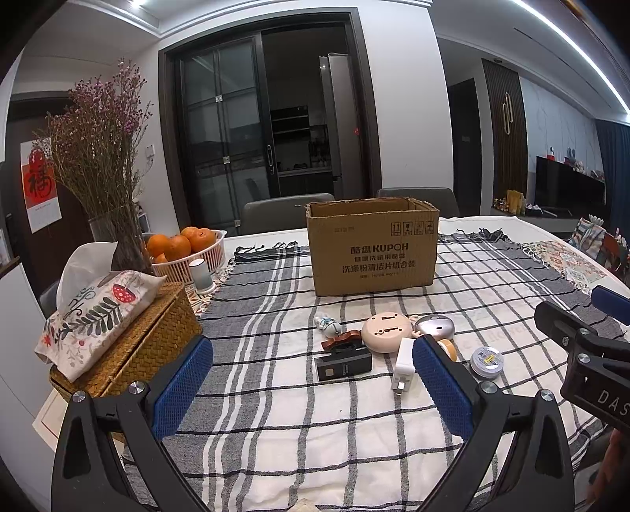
- In this picture, how far from the camera is the surface at (436,95)?
- roughly 124.6 cm
- In this picture, how far from the camera is the surface at (187,285)?
- roughly 55.4 cm
- In this picture, how far from the camera is the surface at (163,373)?
- roughly 7.6 cm
- In this picture, how far from the camera is the surface at (414,291)?
- roughly 42.3 cm
- In this picture, how far from the camera is the surface at (195,85)?
- roughly 130.7 cm
